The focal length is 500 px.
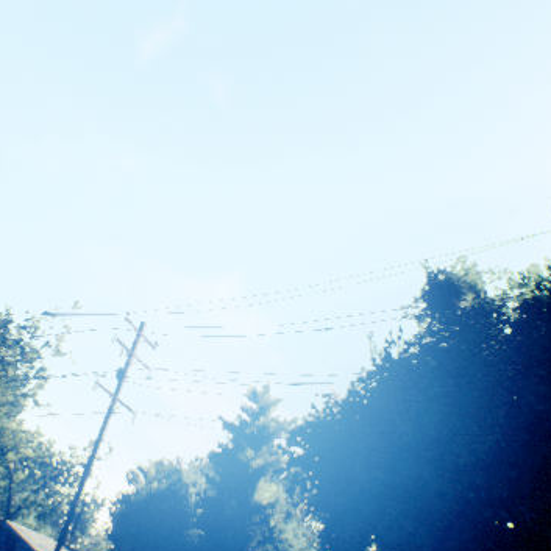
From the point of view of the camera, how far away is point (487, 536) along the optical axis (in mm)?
25527

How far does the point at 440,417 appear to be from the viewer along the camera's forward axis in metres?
24.4

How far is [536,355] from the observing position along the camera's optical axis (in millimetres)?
26115

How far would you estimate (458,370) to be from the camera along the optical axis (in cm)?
2847

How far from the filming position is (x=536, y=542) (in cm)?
2636

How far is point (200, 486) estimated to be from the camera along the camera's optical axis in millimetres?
57447

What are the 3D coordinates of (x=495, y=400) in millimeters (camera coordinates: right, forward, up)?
(11100, 26352, -6624)

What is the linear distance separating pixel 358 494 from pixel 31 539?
62.2 ft

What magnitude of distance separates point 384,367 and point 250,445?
20866 millimetres

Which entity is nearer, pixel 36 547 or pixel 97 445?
pixel 97 445

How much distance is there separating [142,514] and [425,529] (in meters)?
41.6

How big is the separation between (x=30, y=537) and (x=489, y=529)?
82.9 ft

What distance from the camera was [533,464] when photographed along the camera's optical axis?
956 inches

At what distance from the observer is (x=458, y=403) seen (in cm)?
2487

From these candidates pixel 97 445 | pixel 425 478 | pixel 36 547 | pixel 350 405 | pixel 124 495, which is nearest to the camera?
pixel 97 445

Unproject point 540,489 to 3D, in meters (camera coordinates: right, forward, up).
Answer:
(13.07, 25.35, -10.86)

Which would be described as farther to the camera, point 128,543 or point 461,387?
point 128,543

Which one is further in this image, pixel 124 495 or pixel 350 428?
pixel 124 495

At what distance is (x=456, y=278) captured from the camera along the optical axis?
3686 centimetres

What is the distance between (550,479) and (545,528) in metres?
7.03

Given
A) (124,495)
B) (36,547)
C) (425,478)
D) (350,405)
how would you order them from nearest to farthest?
(36,547)
(425,478)
(350,405)
(124,495)

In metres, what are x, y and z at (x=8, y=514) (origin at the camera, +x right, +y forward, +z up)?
(-29.07, 48.74, -26.11)

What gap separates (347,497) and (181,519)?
30578mm
